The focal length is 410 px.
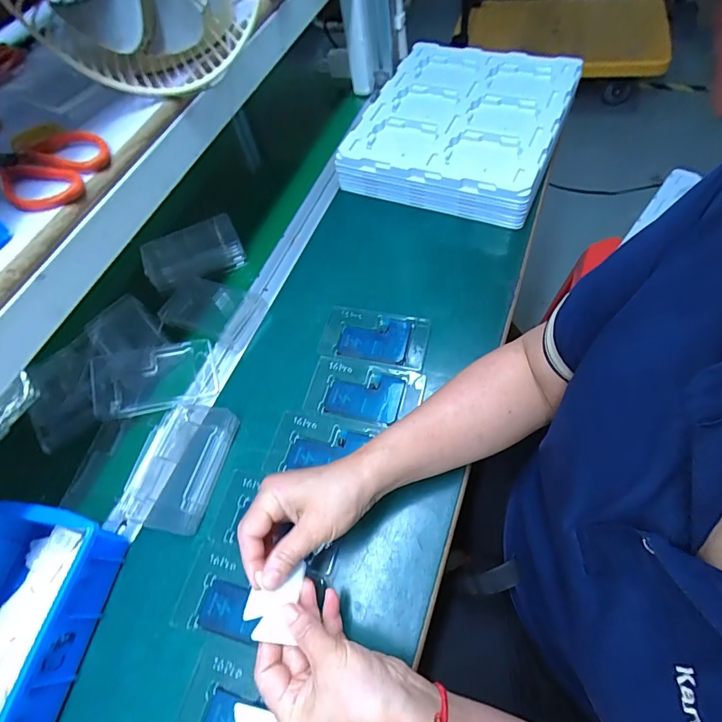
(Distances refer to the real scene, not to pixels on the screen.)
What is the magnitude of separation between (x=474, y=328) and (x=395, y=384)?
0.124m

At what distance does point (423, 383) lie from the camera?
46.6cm

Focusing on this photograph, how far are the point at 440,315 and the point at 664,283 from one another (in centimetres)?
28.5

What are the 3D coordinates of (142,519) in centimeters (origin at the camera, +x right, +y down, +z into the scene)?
(-22.3, 16.4, 42.2)

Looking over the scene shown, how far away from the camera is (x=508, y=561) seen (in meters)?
0.429

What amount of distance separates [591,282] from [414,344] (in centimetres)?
21.0

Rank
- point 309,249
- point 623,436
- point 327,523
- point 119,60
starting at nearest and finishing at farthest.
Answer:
point 623,436, point 327,523, point 119,60, point 309,249

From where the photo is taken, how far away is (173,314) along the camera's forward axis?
55.1 cm

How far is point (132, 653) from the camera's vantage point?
1.207 ft

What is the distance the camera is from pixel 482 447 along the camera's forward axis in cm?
37.9

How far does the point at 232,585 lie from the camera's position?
0.377m

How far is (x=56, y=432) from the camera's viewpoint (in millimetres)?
483

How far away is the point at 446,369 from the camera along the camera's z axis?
475 millimetres

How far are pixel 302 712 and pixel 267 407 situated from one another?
28.4 centimetres

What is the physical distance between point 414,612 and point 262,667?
0.137 meters

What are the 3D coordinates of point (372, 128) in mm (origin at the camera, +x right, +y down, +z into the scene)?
(18, -343, 628)

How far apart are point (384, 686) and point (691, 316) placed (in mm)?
295

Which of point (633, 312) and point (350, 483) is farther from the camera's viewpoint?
point (350, 483)

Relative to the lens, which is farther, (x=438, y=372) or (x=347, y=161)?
(x=347, y=161)

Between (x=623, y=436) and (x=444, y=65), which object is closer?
(x=623, y=436)

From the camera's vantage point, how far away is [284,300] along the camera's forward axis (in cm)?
54.9

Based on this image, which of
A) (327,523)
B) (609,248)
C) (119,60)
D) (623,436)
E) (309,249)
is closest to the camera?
(623,436)

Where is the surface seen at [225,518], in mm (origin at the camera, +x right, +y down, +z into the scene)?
(-135, 159, 410)
